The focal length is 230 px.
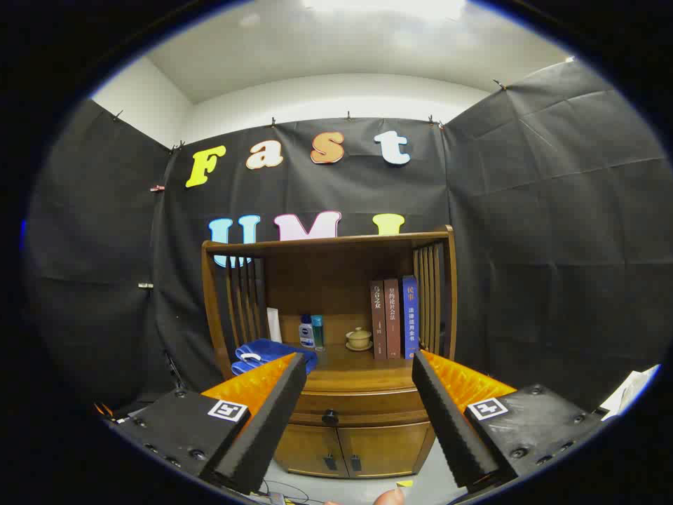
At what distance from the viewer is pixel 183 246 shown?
115.4cm

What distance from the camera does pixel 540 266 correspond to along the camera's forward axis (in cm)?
63.7

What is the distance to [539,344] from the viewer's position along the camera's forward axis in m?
0.575

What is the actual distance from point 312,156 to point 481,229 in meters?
1.040

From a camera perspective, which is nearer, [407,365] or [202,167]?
[407,365]

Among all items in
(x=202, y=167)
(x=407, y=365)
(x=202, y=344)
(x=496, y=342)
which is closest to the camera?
(x=407, y=365)

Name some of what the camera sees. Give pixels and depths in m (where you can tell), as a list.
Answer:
- folded blue cloth (268, 352): 0.549 m
- dark round knob (331, 417): 0.392 m
- wooden cabinet (356, 435)
- countertop (356, 376): 0.504 m

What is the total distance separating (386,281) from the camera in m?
0.614

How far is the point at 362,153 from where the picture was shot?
4.074 ft

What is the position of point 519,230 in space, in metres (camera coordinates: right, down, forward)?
(0.770, -0.120, 0.750)

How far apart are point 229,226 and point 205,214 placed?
207 mm

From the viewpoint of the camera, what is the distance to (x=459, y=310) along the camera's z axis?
1043 millimetres

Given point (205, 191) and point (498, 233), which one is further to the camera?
point (205, 191)

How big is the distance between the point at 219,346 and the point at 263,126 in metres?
1.513

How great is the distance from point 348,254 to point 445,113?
1571 millimetres

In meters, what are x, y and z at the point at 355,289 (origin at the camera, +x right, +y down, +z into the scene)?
(0.065, 0.146, 0.782)

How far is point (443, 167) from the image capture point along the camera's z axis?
1.214 m

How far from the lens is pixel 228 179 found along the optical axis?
1.224 m
